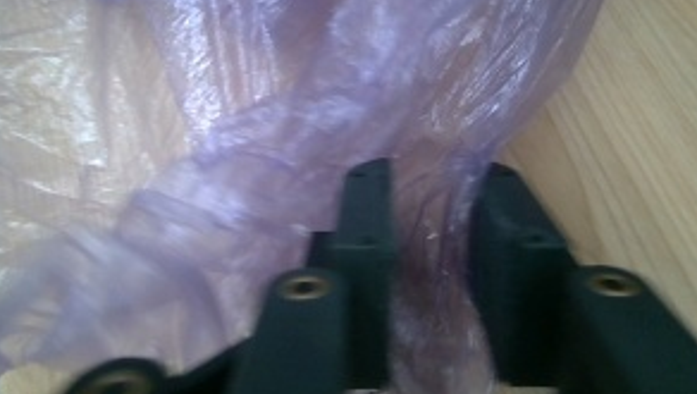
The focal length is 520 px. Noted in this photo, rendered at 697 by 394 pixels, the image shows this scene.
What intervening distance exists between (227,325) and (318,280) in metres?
0.028

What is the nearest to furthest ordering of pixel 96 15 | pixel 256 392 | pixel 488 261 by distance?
pixel 256 392 → pixel 488 261 → pixel 96 15

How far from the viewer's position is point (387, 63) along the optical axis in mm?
111

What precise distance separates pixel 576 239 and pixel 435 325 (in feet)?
0.147

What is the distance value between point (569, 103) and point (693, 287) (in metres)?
0.048

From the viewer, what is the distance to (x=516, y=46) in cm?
11.4

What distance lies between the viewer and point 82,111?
0.352ft

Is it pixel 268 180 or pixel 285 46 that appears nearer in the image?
pixel 268 180

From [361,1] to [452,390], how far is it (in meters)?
0.090

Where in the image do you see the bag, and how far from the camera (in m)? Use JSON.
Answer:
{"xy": [273, 56], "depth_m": 0.115}

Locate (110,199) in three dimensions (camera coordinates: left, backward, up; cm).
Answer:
(4.3, -9.7, 0.0)

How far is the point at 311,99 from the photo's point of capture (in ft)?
0.347

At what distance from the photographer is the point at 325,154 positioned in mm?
98

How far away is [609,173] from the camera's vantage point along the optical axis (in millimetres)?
116

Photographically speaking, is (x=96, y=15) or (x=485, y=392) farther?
(x=96, y=15)

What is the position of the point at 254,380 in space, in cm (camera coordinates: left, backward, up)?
(0.9, -5.5, -1.9)

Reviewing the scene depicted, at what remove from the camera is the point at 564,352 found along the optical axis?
0.066 meters

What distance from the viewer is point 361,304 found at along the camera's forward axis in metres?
0.069
